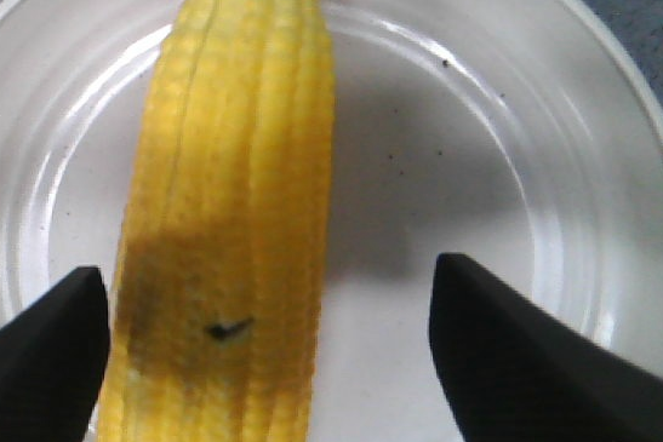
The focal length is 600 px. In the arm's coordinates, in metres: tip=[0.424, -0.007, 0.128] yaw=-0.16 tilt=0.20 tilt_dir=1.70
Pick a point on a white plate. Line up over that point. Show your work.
White plate: pixel (502, 131)
Spot straight below the gripper: (269, 293)
Error right in the picture ≈ 0.060 m
Error up in the picture ≈ 0.027 m
Picture right, in the arm's axes = (cos(yaw), sin(yaw)) = (cos(-0.16), sin(-0.16)) = (0.987, -0.159)
Picture up, in the arm's axes = (-sin(yaw), cos(yaw)) = (0.159, 0.987)
Move = error right × picture right + error up × picture up = 0.060 × (0.987, -0.159) + 0.027 × (0.159, 0.987) = (0.064, 0.017) m
Goal = tip + move = (0.424, -0.007) + (0.064, 0.017) = (0.488, 0.010) m
Length of the move = √(0.064² + 0.017²) = 0.066 m
Already lined up (within 0.02 m)? 0.066 ≥ 0.02, so no
